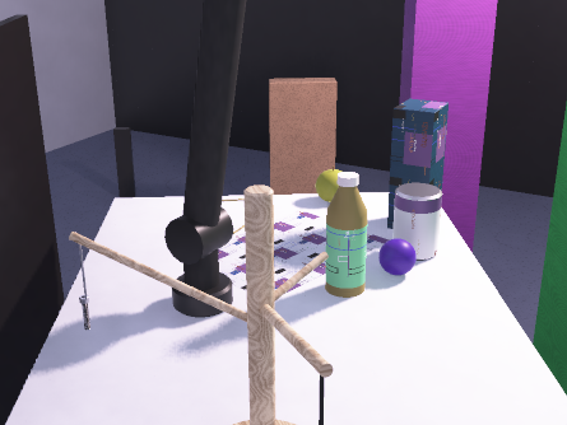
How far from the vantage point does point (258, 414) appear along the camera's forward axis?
700 millimetres

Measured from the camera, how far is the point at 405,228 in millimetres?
1175

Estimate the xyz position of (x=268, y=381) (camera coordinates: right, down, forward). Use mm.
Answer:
(-14, 157, 687)

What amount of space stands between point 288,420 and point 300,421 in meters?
0.013

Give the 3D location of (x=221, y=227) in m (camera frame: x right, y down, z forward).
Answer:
(-0.086, 0.020, 1.009)

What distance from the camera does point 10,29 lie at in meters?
1.244

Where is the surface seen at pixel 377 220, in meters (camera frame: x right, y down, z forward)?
(0.172, 0.015, 1.350)

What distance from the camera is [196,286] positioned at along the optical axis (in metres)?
1.024

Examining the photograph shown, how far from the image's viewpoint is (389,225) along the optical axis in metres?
1.313

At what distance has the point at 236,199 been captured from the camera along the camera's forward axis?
1447 millimetres

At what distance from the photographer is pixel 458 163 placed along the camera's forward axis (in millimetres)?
2449

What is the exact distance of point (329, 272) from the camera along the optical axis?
1.078 meters

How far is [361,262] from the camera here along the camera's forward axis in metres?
1.067
